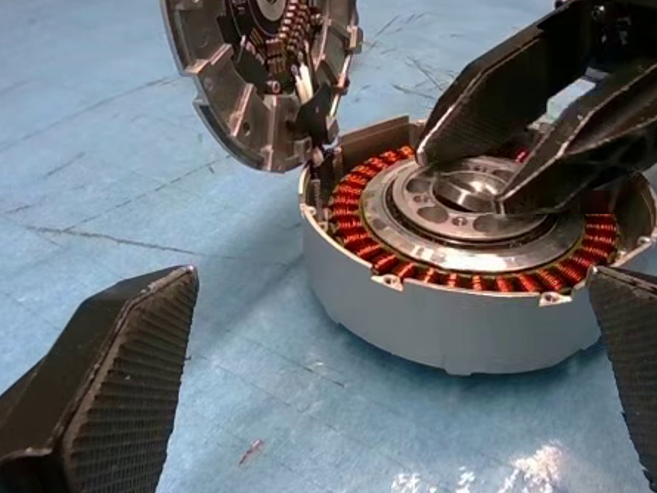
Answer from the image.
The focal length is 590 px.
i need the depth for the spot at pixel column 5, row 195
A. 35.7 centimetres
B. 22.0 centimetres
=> B. 22.0 centimetres
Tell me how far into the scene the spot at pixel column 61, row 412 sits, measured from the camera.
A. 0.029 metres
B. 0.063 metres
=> B. 0.063 metres
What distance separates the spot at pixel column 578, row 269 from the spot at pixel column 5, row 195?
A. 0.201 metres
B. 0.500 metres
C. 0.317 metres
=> A. 0.201 metres
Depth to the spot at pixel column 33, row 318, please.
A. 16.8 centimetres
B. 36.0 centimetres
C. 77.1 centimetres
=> A. 16.8 centimetres
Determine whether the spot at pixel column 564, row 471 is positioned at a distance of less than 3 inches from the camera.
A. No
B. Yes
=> A. No
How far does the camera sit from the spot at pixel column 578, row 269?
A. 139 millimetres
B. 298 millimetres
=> A. 139 millimetres
